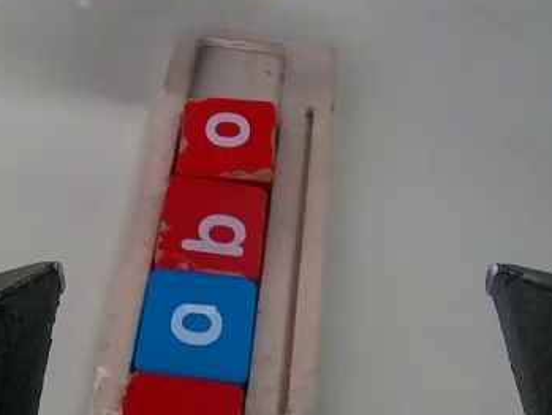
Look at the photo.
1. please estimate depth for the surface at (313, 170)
207 mm.
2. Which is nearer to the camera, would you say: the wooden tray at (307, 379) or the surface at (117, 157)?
The wooden tray at (307, 379).
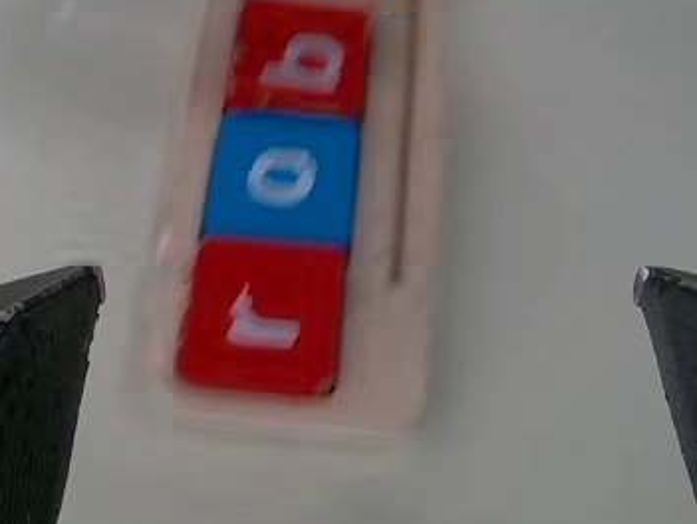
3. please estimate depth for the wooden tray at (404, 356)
157 mm.
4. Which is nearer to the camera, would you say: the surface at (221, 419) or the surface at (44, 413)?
The surface at (44, 413).
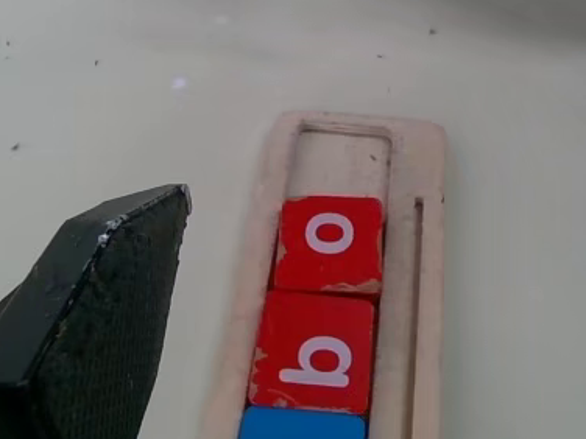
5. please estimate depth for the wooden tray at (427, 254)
184 mm.
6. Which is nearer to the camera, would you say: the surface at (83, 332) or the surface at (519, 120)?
The surface at (83, 332).
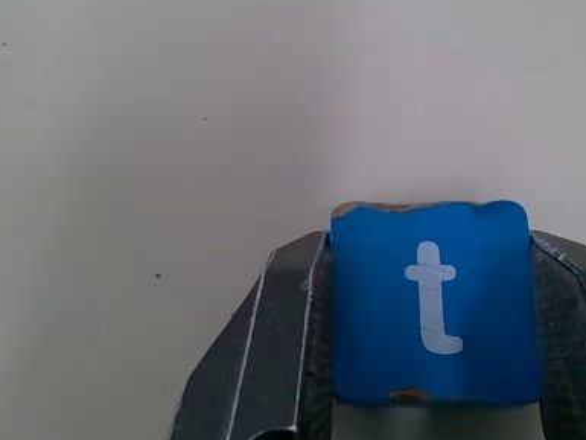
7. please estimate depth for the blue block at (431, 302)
93 mm.
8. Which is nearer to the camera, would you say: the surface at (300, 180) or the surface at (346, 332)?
The surface at (346, 332).
